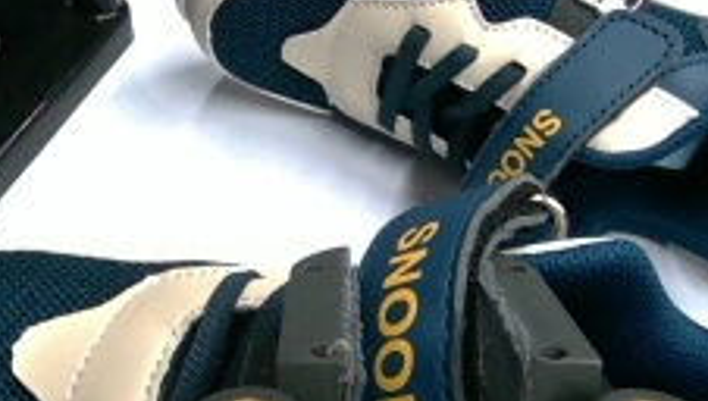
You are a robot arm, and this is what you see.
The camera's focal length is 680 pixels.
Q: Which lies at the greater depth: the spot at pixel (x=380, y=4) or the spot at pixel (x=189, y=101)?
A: spot at pixel (x=189, y=101)
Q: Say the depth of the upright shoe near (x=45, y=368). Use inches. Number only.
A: 4.6
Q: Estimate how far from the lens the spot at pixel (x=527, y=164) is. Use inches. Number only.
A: 7.2
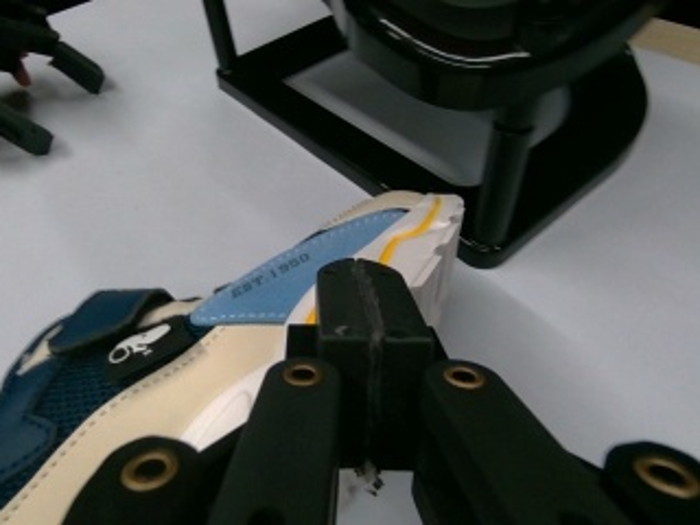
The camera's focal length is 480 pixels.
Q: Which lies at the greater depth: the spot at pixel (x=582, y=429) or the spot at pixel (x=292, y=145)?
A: spot at pixel (x=292, y=145)
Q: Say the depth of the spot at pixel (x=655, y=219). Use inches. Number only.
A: 10.1
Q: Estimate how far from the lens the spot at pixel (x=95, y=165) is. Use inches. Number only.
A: 12.4
